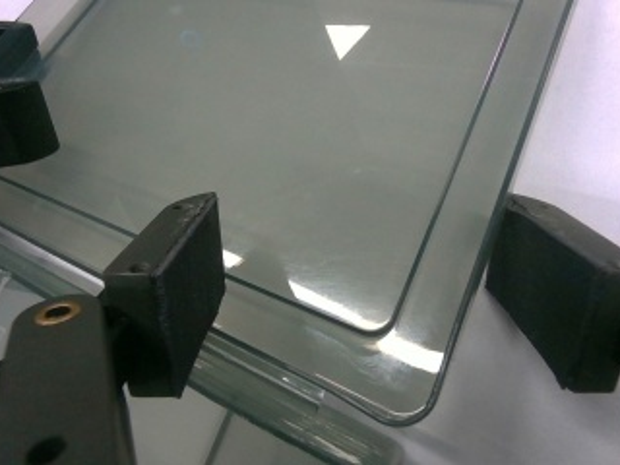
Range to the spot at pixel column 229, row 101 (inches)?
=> 5.7 in
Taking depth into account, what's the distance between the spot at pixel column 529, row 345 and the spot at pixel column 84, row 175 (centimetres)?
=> 15.0 cm
